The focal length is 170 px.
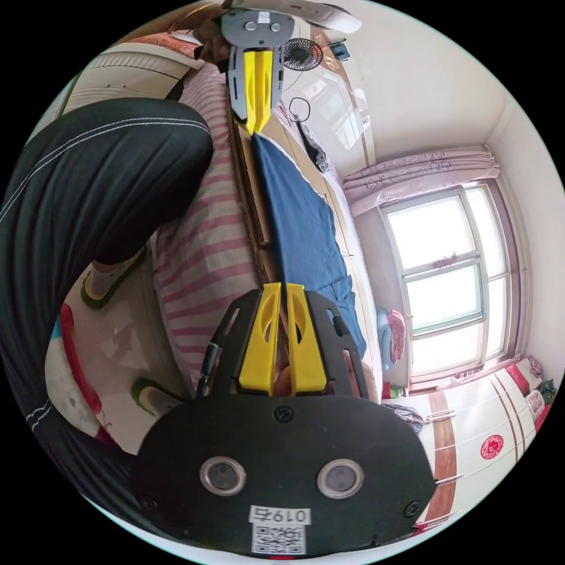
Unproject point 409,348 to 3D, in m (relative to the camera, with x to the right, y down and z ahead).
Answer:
(2.595, 1.246, 2.610)

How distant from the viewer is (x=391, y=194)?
7.401 ft

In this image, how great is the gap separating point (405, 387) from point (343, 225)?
11.987 feet

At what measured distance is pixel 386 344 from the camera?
84.36 inches

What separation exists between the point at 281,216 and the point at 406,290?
340.8 centimetres

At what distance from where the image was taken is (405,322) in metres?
2.582

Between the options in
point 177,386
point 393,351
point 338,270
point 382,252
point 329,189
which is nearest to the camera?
point 338,270

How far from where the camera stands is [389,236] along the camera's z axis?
8.491 ft

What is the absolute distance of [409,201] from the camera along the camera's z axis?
7.998ft

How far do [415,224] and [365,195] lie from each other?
4.019 ft

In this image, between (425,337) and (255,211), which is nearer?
(255,211)

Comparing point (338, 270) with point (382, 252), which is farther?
point (382, 252)

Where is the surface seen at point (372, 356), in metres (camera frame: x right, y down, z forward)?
(0.784, 0.601, 1.225)

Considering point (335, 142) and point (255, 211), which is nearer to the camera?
point (255, 211)

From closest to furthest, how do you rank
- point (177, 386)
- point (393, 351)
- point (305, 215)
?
point (305, 215) < point (177, 386) < point (393, 351)

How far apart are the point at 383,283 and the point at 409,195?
67.65 inches

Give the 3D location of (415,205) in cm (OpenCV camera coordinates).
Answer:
(264.9, -160.1, 240.2)

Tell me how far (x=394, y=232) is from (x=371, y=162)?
1.410 meters

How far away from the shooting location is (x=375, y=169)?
7.267ft

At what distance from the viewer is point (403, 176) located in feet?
6.678

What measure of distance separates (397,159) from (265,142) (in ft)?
10.788

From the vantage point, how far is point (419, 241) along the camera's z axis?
98.78 inches

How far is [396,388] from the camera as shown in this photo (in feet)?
8.568
